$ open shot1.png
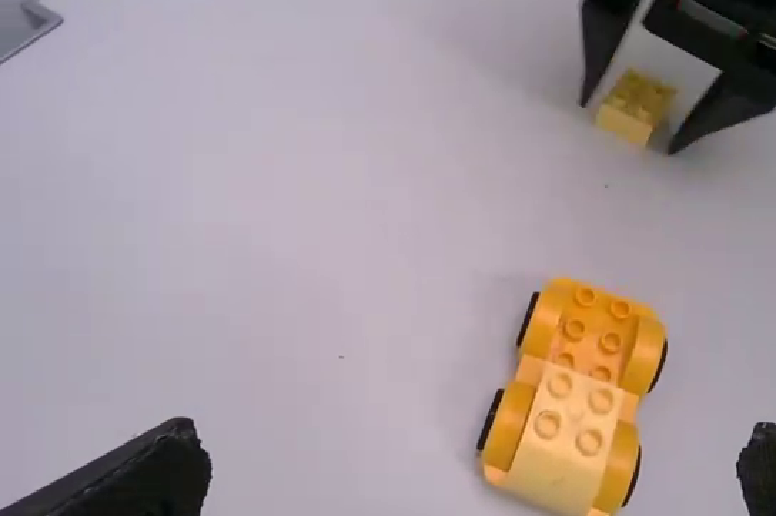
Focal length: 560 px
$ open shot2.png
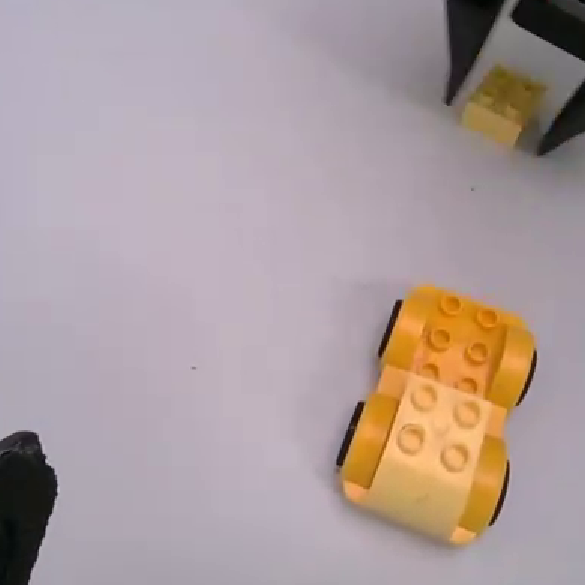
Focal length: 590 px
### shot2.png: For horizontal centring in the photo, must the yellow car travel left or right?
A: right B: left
B

